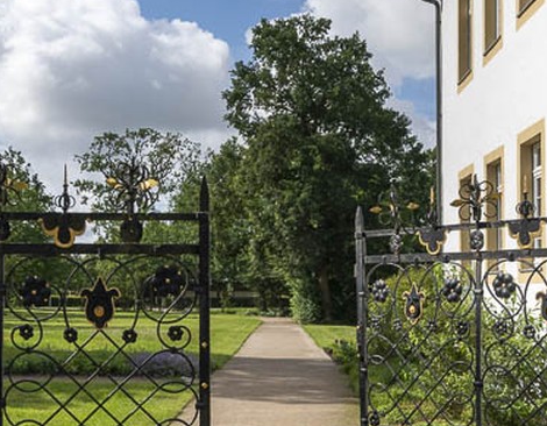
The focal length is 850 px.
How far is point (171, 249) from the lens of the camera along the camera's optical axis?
11.1 ft

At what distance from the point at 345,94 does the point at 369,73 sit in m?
1.71

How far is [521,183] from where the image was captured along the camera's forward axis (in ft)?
37.7

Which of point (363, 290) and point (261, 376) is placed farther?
point (261, 376)

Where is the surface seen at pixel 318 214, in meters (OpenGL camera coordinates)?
(1.86, -0.10, -36.01)

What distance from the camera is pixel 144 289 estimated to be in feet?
12.0

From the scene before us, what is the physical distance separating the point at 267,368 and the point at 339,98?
22.0 metres

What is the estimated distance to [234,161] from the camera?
41285 millimetres

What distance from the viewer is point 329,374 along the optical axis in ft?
50.8

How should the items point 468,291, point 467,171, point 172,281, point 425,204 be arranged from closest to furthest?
1. point 172,281
2. point 468,291
3. point 467,171
4. point 425,204

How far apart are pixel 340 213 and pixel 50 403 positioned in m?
26.4

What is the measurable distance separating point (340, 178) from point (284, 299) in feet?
37.2

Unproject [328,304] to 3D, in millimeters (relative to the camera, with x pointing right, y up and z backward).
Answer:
(2438, -4083, -37797)

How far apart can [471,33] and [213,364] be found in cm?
751

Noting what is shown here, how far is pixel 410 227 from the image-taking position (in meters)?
4.84

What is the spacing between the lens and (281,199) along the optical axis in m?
36.2

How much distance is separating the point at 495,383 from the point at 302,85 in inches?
1154

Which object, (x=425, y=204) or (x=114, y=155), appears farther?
(x=114, y=155)

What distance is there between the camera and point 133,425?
978 cm

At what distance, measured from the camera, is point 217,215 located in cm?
4246

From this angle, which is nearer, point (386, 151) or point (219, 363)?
point (219, 363)

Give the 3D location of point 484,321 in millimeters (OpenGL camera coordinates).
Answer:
(2420, -1259, -9867)

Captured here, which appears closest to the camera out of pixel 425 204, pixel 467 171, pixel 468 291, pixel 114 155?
pixel 468 291
